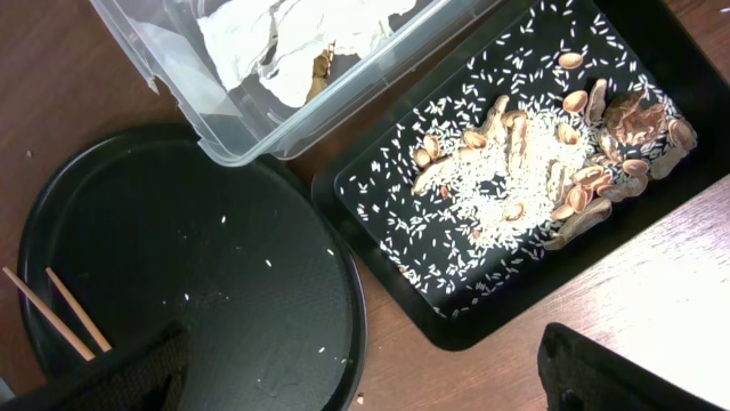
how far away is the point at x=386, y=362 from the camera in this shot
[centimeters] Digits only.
35.0
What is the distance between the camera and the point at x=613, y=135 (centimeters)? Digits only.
27.9
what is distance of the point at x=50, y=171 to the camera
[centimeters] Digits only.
37.7
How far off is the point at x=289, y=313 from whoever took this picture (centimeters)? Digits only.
35.3
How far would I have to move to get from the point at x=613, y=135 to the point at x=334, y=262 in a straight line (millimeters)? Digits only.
247
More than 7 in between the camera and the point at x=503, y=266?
Yes.
